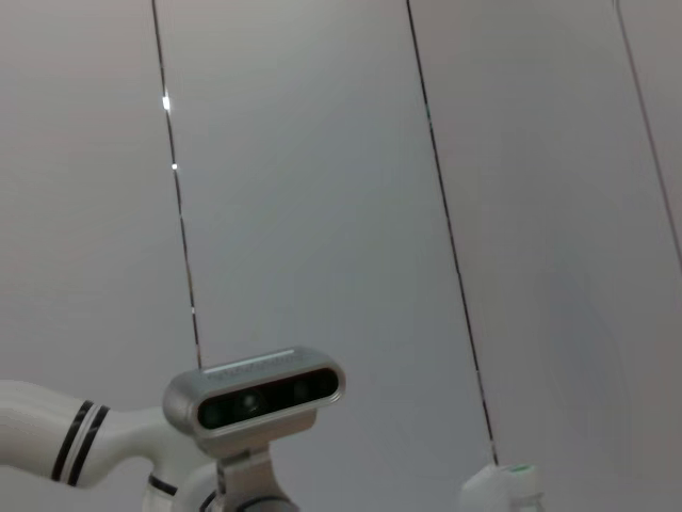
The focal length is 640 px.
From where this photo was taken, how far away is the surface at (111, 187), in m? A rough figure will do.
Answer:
0.85 m
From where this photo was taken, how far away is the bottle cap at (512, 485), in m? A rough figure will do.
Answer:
0.45 m
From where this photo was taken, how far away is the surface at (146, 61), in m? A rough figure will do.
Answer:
0.89 m
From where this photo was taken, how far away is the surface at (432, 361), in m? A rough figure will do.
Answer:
0.94 m
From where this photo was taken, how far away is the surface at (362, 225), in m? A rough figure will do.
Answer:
0.95 m
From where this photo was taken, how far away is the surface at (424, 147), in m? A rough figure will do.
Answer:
1.00 m
